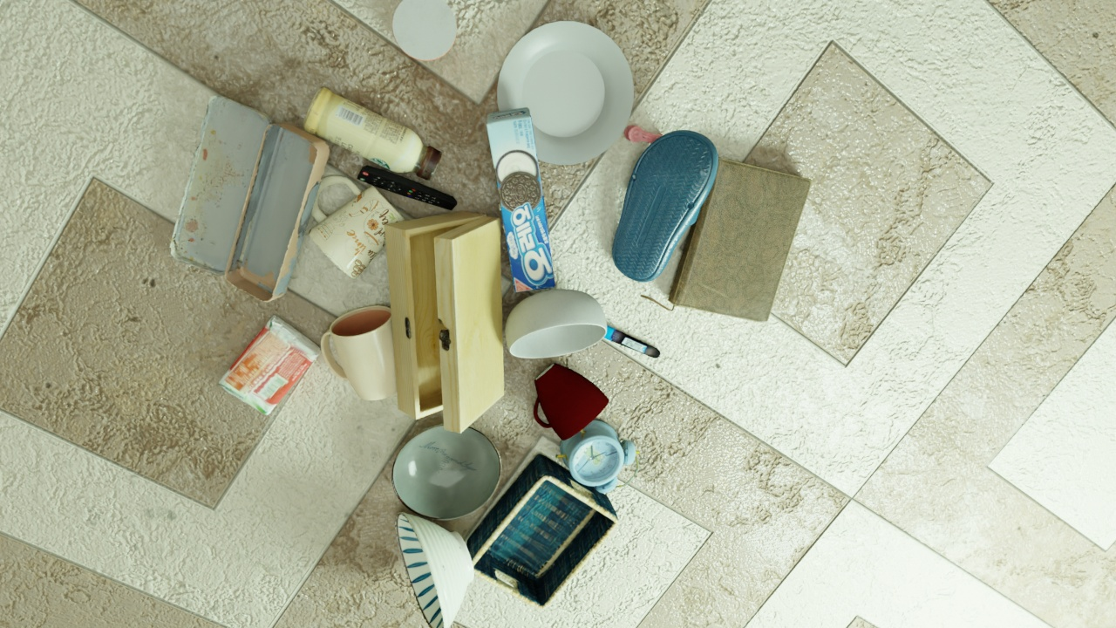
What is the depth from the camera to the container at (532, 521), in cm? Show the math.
Edge pixels: (569, 471), (485, 576)
Real span across the view ≈ 19.7 cm
Apparent span = √((569 - 485)² + (576 - 471)²) = 134 px
Focal length ≈ 800 px
Depth = focal length · real span / apparent span = 800 · 19.7 / 134 = 117.6 cm
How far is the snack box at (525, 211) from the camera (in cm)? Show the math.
Edge pixels: (506, 110), (534, 290)
Real span across the view ≈ 23.0 cm
Apparent span = √((534 - 506)² + (290 - 110)²) = 182 px
Depth = focal length · real span / apparent span = 800 · 23.0 / 182 = 101.1 cm
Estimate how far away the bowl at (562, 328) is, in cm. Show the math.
Edge pixels: (504, 334), (604, 314)
Real span across the view ≈ 13.4 cm
Apparent span = √((604 - 504)² + (334 - 314)²) = 102 px
Depth = focal length · real span / apparent span = 800 · 13.4 / 102 = 105.1 cm
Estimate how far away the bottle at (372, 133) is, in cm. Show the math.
Edge pixels: (309, 106), (435, 167)
Real span across the view ≈ 17.0 cm
Apparent span = √((435 - 309)² + (167 - 106)²) = 140 px
Depth = focal length · real span / apparent span = 800 · 17.0 / 140 = 97.1 cm
